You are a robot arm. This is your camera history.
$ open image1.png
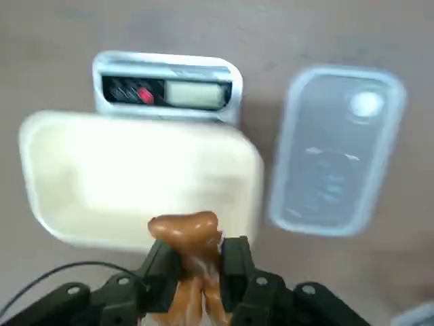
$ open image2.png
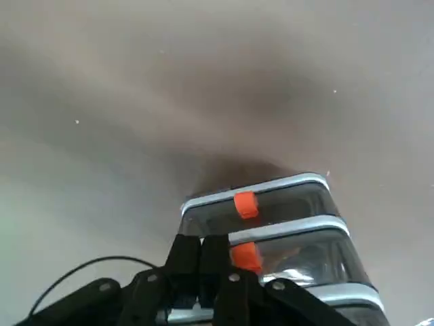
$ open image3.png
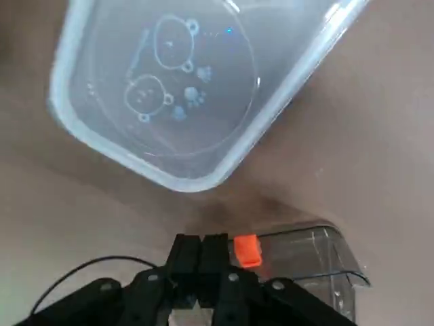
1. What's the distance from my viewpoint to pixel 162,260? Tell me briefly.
Looking through the camera, pixel 162,260 is about 0.214 m away.
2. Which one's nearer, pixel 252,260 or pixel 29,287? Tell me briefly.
Weighing pixel 252,260 against pixel 29,287 for camera distance, the nearer is pixel 252,260.
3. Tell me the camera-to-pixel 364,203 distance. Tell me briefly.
From the lens, pixel 364,203 is about 0.174 m away.
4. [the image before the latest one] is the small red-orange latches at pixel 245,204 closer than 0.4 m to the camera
Yes
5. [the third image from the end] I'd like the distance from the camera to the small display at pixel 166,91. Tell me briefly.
The small display at pixel 166,91 lies at roughly 0.268 m from the camera.
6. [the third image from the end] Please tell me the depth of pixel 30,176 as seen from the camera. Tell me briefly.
Pixel 30,176 lies at roughly 0.227 m from the camera.
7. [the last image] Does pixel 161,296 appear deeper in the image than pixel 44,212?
No
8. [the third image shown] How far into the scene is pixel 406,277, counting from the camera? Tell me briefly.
Measured from the camera, pixel 406,277 is 0.206 m away.
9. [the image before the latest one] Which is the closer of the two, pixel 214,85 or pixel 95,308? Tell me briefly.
Out of pixel 214,85 and pixel 95,308, closest to the camera is pixel 95,308.
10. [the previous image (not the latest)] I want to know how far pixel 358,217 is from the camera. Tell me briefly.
The distance from the camera to pixel 358,217 is 0.238 m.
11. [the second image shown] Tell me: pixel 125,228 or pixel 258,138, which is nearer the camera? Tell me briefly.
Of pixel 125,228 and pixel 258,138, the camera is closer to pixel 258,138.
